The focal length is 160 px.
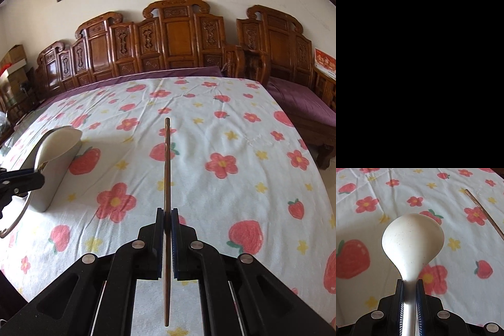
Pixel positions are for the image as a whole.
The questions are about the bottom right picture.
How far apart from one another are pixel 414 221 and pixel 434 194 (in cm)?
25.1

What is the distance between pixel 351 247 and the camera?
0.27m

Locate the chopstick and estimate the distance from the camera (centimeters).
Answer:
[489,218], 32.0 centimeters

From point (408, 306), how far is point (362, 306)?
0.419 feet

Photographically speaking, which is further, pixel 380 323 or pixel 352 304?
pixel 352 304

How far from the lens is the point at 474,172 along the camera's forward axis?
1.401 ft

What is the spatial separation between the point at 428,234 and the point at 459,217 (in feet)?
0.69

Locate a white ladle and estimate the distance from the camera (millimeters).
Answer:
(413, 240), 122 millimeters

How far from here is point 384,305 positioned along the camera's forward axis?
0.285 ft

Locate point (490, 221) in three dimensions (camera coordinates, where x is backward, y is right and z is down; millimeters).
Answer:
(-316, 155, -65)

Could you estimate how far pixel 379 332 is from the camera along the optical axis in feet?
0.22

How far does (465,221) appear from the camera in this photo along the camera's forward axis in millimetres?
311

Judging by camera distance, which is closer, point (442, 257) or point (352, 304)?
point (352, 304)

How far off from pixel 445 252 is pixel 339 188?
0.32 m

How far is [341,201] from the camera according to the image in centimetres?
33.0

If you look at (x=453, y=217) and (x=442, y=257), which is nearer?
(x=442, y=257)

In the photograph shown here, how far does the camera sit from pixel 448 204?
33.6cm

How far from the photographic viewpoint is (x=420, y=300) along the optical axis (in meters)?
0.09

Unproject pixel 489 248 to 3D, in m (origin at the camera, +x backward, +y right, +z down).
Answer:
(-0.279, 0.132, -0.005)
